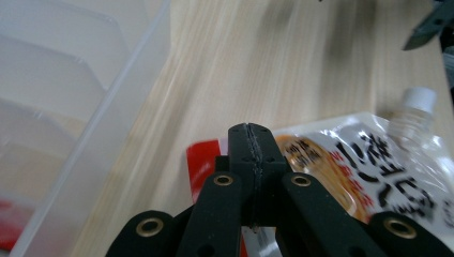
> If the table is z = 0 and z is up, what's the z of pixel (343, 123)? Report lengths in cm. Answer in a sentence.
It's 0.0 cm up.
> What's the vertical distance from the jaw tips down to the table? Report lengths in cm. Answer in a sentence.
The drop is 3.4 cm.
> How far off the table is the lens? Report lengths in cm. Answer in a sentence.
It's 13.8 cm up.
